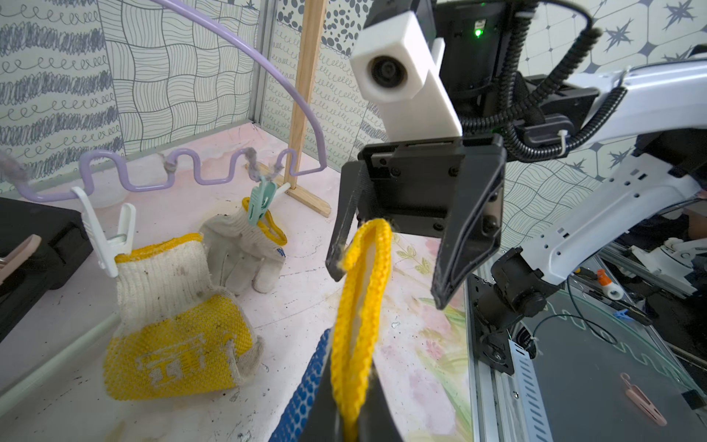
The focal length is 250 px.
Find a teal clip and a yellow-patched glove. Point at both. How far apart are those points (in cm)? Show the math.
Teal clip: pixel (263, 190), depth ≈ 26.9 cm
Yellow-patched glove: pixel (185, 346), depth ≈ 23.6 cm
Offset in the image plane ≈ 15.5 cm
Depth offset = 26.9 - 23.6 = 3.3 cm
Total distance = √(offset in the image plane² + depth offset²) = √(15.5² + 3.3²) = 15.8 cm
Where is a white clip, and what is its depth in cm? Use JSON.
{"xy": [109, 247], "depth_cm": 19.4}
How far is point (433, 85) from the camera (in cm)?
14.0
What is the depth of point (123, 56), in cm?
42.1
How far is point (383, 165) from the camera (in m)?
0.189
